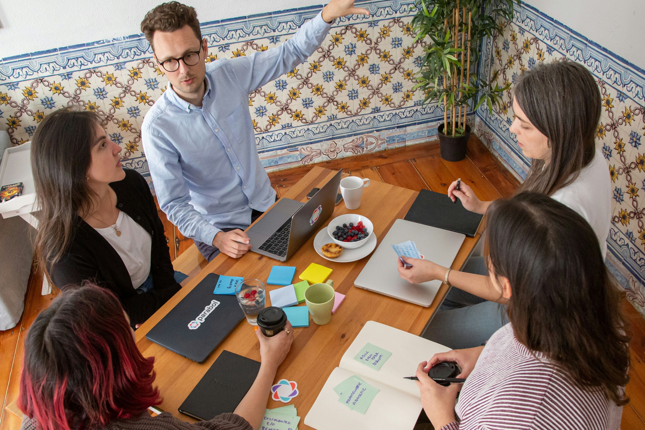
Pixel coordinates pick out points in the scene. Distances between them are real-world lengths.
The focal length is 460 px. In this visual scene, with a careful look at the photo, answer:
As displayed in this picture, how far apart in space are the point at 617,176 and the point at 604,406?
5.98 ft

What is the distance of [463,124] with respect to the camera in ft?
11.2

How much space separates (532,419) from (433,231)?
81 centimetres

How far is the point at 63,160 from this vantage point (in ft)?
5.06

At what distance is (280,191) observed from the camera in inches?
134

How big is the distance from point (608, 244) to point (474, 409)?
195cm

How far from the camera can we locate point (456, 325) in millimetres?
1618

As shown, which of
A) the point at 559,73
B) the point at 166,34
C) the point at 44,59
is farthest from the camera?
the point at 44,59

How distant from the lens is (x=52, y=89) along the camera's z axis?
9.73ft

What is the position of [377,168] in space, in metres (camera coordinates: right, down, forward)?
(0.42, -0.35, 3.57)

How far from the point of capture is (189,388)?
1.21 metres

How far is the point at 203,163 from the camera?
6.68 ft

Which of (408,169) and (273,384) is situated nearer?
(273,384)

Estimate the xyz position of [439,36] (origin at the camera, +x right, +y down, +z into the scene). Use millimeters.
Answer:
(775, -1179, 3066)

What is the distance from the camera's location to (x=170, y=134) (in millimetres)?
1917

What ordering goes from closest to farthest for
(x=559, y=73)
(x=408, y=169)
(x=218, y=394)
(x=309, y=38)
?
(x=218, y=394), (x=559, y=73), (x=309, y=38), (x=408, y=169)

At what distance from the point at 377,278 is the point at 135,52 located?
2.38 meters

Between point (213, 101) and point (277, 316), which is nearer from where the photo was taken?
point (277, 316)

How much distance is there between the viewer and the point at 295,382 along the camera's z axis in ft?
3.96

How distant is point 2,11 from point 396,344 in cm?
293

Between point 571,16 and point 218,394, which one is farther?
point 571,16

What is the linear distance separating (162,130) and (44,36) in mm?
1564

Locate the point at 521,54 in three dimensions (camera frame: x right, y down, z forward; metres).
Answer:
(1.29, -1.04, 3.01)
